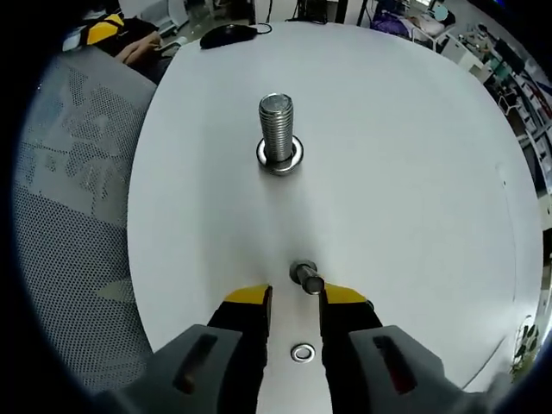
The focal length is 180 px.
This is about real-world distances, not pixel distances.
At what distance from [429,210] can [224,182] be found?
0.196 metres

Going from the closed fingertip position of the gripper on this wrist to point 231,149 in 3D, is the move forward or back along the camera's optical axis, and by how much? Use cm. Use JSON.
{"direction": "forward", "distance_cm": 2.8}

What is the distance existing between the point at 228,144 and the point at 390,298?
0.200m

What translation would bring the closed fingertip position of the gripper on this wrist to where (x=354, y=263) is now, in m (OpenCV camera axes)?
(0.041, -0.011, 0.002)

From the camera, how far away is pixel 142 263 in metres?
0.127

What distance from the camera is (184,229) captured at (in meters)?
0.137

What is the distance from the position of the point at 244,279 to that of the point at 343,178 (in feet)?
0.376

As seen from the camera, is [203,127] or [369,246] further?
[203,127]

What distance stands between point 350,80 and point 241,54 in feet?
0.571

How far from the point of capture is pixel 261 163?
138mm

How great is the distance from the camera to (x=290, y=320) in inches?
4.67

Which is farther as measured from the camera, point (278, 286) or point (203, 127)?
point (203, 127)

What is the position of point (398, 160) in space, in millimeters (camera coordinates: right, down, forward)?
(111, -46, 155)

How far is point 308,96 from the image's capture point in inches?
6.91

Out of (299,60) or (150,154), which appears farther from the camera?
(299,60)

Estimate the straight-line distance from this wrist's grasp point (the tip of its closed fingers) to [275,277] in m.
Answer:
0.020

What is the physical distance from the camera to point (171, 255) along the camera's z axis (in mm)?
130

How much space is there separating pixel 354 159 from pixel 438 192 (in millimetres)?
106

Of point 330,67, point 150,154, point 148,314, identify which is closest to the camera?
point 148,314

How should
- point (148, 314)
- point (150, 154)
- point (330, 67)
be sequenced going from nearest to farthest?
1. point (148, 314)
2. point (150, 154)
3. point (330, 67)

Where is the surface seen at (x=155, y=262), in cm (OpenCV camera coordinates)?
(-11.9, 5.1, 12.8)

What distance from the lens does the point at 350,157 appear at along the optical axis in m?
0.154

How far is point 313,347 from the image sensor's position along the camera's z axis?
112mm

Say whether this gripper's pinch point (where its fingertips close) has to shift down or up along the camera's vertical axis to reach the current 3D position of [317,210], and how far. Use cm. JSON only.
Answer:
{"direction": "up", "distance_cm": 5.2}

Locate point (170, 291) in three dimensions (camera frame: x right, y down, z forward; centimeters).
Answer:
(-10.1, 7.4, 12.2)

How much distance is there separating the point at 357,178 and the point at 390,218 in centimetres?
4.5

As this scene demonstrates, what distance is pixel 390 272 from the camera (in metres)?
0.127
